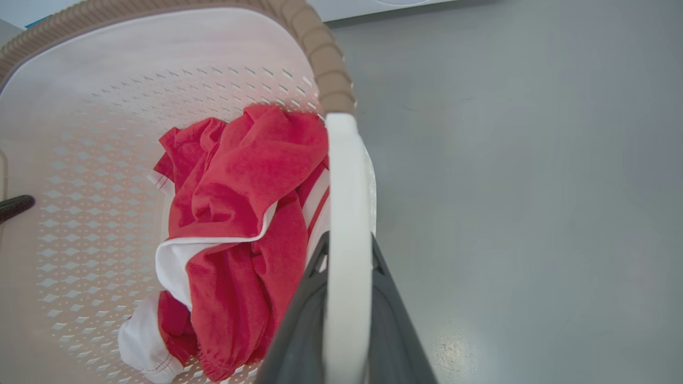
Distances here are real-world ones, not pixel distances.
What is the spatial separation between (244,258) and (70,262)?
0.590ft

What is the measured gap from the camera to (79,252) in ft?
0.71

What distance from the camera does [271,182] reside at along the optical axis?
143mm

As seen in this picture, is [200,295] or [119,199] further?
[119,199]

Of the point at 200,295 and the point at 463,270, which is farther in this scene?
the point at 463,270

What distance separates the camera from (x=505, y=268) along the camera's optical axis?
187 mm

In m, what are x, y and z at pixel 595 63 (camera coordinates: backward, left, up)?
(-0.169, -0.171, 0.101)

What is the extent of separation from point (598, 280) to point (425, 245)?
11.1 cm

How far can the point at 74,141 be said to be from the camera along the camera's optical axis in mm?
195

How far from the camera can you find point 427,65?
0.22 m

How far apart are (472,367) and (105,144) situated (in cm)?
34.0

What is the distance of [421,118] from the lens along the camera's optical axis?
0.22 meters

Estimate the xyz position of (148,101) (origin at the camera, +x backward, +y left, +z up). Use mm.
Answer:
(-189, 143, 83)

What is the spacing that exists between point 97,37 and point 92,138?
0.11 metres

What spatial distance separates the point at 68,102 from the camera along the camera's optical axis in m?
0.17

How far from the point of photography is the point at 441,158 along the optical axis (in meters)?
0.21

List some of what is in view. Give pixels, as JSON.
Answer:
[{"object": "handle", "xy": [346, 176]}]
